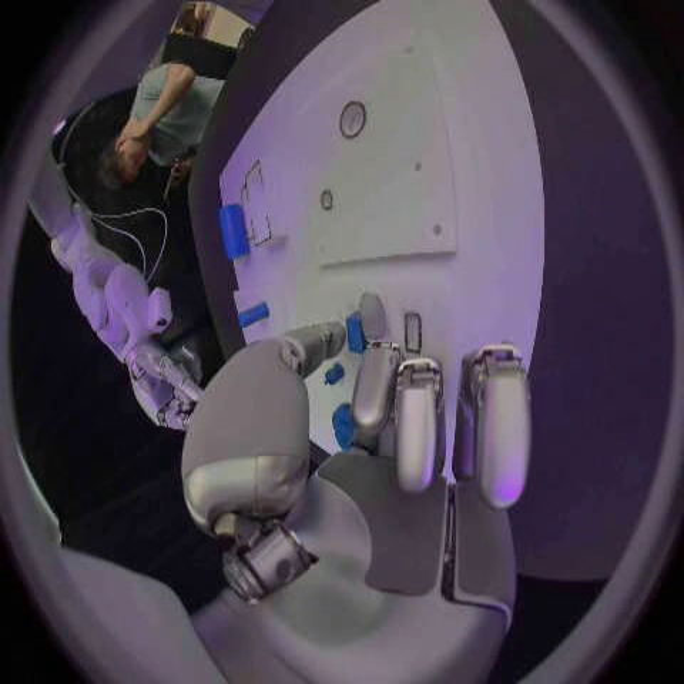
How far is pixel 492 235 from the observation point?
0.083 meters

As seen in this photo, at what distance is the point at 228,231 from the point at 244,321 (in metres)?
0.098

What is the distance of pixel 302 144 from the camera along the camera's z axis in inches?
5.12

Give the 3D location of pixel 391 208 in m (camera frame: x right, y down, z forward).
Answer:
(0.028, -0.066, 0.108)

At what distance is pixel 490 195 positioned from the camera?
2.99 inches

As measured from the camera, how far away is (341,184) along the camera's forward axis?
12.2 centimetres

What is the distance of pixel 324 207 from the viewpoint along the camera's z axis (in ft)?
0.452

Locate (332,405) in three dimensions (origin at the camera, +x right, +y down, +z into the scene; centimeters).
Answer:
(-1.7, 6.4, 23.7)

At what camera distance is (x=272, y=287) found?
8.79 inches

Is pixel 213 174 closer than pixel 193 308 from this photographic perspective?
Yes

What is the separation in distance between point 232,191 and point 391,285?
261 mm

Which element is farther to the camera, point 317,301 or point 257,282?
point 257,282

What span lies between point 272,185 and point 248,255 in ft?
0.356

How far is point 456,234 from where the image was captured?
93mm

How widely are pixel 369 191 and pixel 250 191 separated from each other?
150mm

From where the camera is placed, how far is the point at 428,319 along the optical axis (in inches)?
4.75

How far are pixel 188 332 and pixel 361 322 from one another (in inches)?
40.72

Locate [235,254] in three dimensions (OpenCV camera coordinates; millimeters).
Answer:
(-144, -91, 220)

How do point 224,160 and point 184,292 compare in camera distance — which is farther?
point 184,292

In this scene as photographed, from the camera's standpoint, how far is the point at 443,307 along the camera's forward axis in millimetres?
113

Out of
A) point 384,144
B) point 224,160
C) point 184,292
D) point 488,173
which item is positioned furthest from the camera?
point 184,292

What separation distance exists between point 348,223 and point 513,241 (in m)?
0.107

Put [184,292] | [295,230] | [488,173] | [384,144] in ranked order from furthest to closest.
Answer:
[184,292], [295,230], [384,144], [488,173]
